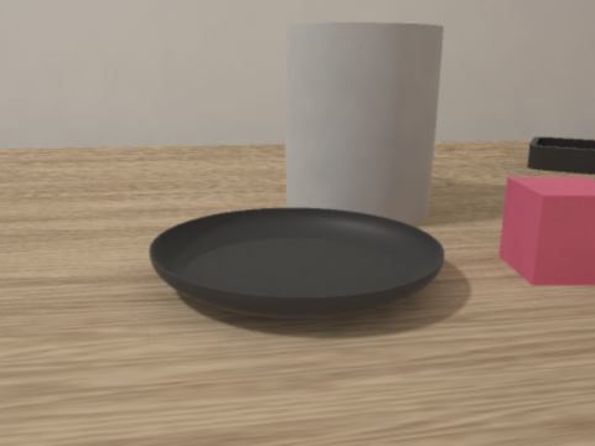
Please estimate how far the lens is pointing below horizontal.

about 15 degrees

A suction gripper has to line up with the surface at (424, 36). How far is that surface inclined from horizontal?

about 90 degrees

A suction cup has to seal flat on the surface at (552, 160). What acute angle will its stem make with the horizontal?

about 0 degrees

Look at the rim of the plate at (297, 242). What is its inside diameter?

about 13.5 cm

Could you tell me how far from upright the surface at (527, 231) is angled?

about 0 degrees

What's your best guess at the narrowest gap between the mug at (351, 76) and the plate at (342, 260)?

about 2.1 cm

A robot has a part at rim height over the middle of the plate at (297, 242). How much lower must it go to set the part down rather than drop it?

about 1.5 cm

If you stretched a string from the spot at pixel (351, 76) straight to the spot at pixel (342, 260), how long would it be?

about 11.2 cm

